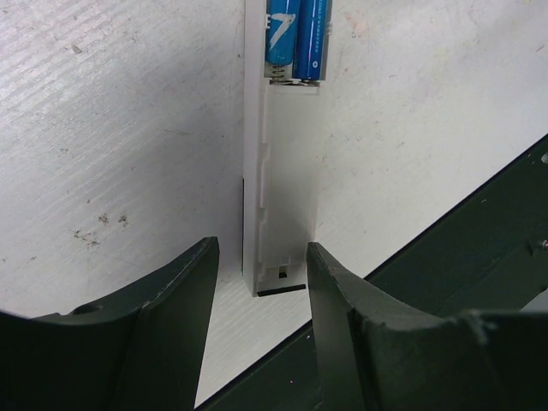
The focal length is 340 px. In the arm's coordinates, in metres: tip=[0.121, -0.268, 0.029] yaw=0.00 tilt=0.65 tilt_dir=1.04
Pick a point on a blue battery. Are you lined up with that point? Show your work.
Blue battery: pixel (275, 44)
Where the gripper would land if it went straight down: (260, 248)
Gap right in the image ≈ 0.004 m
Gap up in the image ≈ 0.081 m
Image right, in the arm's axes = (cos(yaw), sin(yaw)) = (cos(0.00), sin(0.00)) = (1.000, 0.000)
Image up, in the arm's axes = (-sin(yaw), cos(yaw)) = (0.000, 1.000)
Move = gap right * image right + gap up * image up = 0.004 * (1.000, 0.000) + 0.081 * (0.000, 1.000) = (0.004, 0.081) m
Target = tip + move = (0.121, -0.268) + (0.004, 0.081) = (0.125, -0.187) m
Distance to move = sqrt(0.004^2 + 0.081^2) = 0.081 m
Lined up (within 0.02 m)? 0.081 >= 0.02, so no
